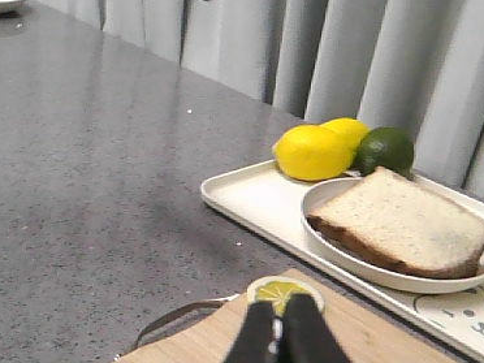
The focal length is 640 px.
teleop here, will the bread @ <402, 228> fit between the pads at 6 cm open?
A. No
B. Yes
A

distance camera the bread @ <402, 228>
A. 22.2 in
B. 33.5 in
A

